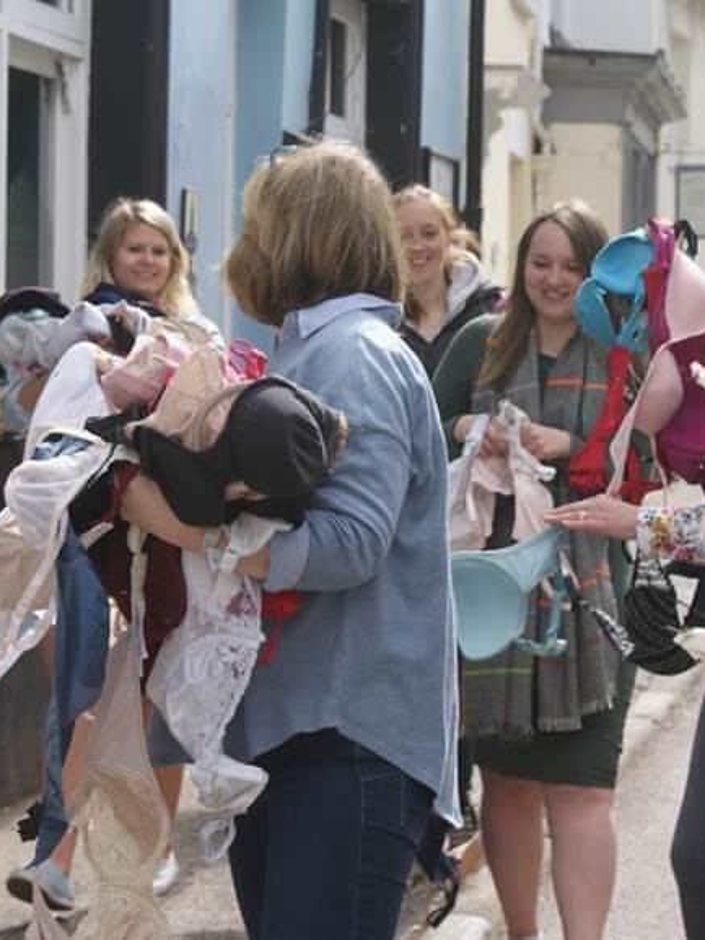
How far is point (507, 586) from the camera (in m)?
5.08
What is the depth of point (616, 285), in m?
5.51
